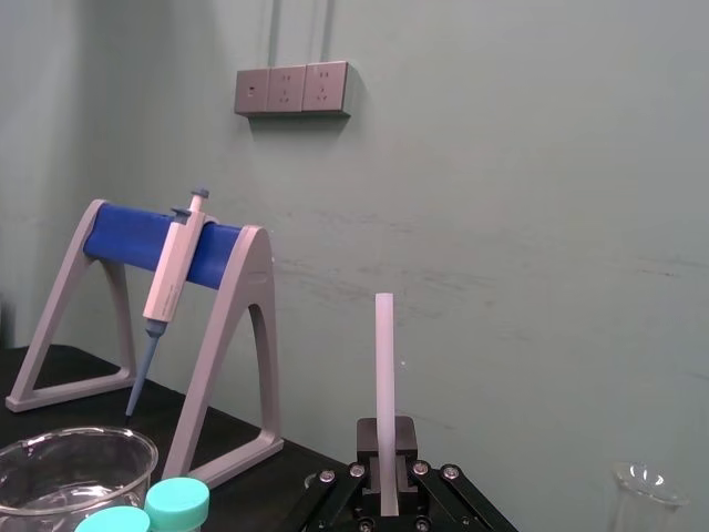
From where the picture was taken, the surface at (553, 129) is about 0.65 m away.
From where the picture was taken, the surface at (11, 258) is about 1.45 m away.
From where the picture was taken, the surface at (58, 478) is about 0.29 m away.
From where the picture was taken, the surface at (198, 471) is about 0.45 m away.
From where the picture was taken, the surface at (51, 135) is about 1.31 m away.
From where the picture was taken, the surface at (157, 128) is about 1.07 m away.
